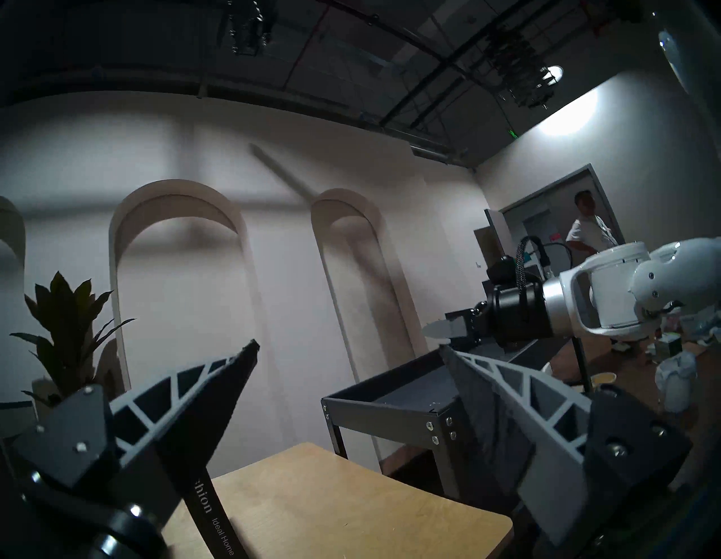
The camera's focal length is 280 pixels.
Work out which of point 564,290 and point 497,145 is closer to the camera.
Options: point 564,290 | point 497,145
Answer: point 564,290
For this image, determine the depth of point 290,232.
Options: 587 cm | 194 cm | 337 cm
Answer: 194 cm
Please estimate how far point 495,225 lies from point 497,145.
Options: 208 cm | 414 cm
Answer: 208 cm
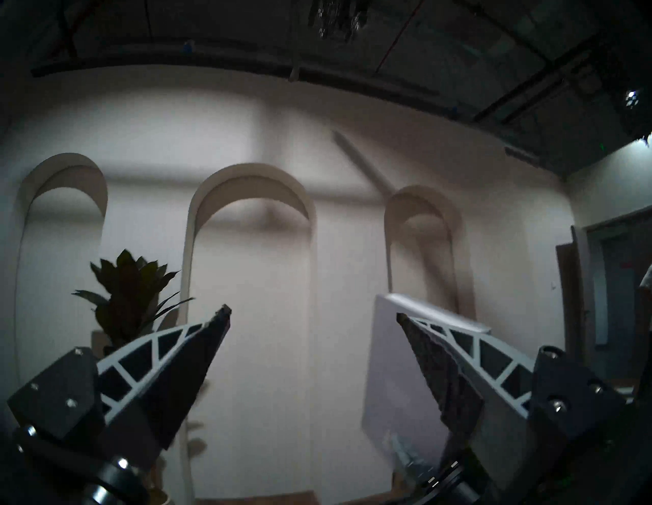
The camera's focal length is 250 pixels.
Work out which of point 235,458 and point 496,226 is closer to the camera.
Options: point 235,458 | point 496,226
Answer: point 235,458
For this image, determine the depth of point 433,285.
Options: 200 cm | 356 cm
Answer: 200 cm
Please estimate how far point 324,367 lies from point 329,220.
Options: 93 cm | 17 cm | 30 cm | 53 cm
Answer: 93 cm
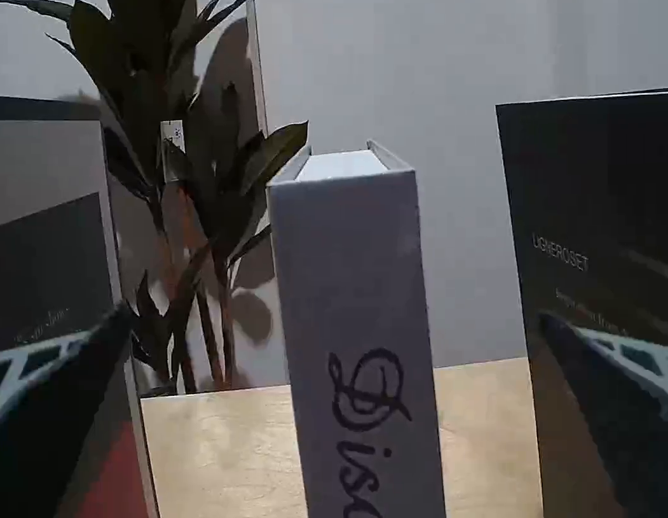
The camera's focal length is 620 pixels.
Work out which of point 147,324 and point 35,26 is closer to the camera.
Options: point 147,324 | point 35,26
Answer: point 147,324
For this image, determine the depth of point 33,20.
Options: 279 cm | 151 cm
Answer: 151 cm
Please estimate how far point 546,206 lies from point 225,324.
Options: 58 cm | 127 cm | 278 cm | 27 cm
Answer: 127 cm
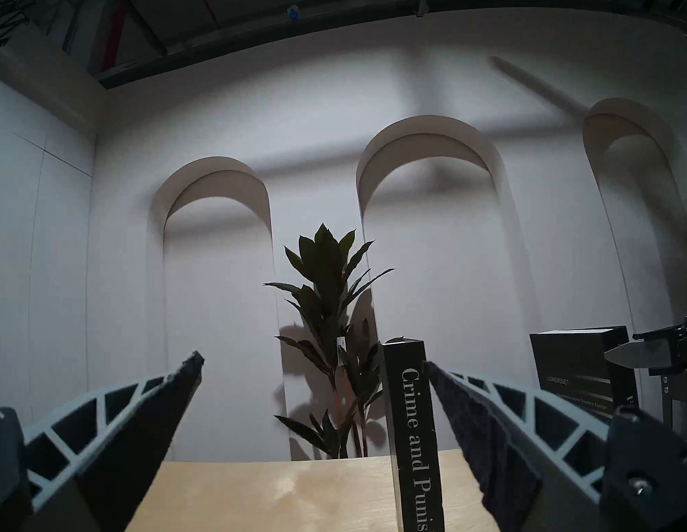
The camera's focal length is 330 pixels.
For this image, determine the depth of point 51,380.
Options: 144 cm | 81 cm
Answer: 144 cm
Please estimate how far point 70,108 lies from point 486,102.
Options: 167 cm | 253 cm
Answer: 253 cm
